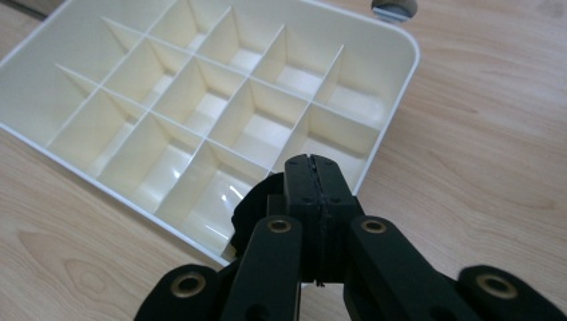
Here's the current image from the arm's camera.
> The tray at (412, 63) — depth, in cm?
20.2 cm.
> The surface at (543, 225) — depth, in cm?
22.1 cm.
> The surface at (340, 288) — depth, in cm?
21.7 cm.
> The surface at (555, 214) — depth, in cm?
22.3 cm.
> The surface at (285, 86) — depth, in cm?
29.0 cm.
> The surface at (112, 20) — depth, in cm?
28.9 cm.
